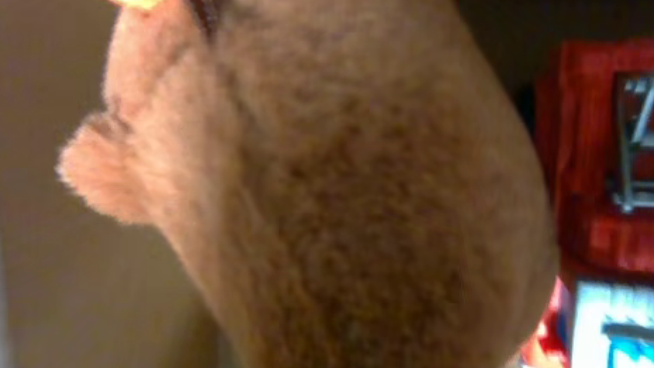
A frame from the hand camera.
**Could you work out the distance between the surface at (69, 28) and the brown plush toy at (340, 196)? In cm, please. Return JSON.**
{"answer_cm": 8.7}

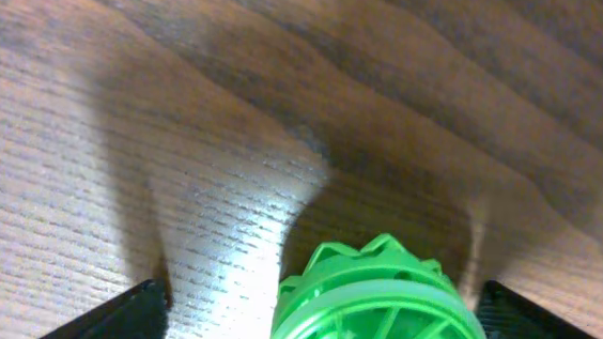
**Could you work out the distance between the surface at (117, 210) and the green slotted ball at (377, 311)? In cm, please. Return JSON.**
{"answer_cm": 6.8}

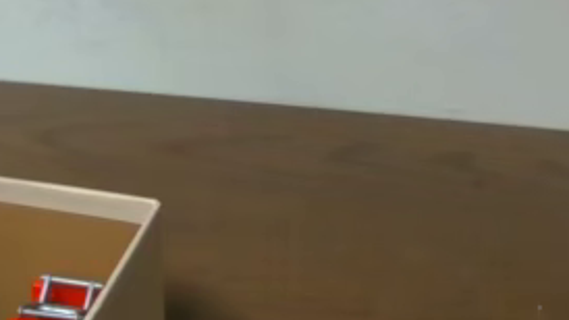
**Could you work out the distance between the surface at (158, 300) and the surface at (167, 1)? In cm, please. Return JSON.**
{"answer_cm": 35.4}

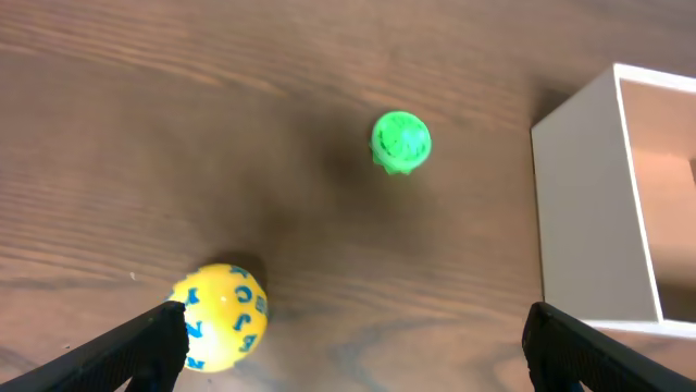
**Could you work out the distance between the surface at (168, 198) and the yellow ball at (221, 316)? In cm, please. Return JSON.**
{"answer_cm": 12.5}

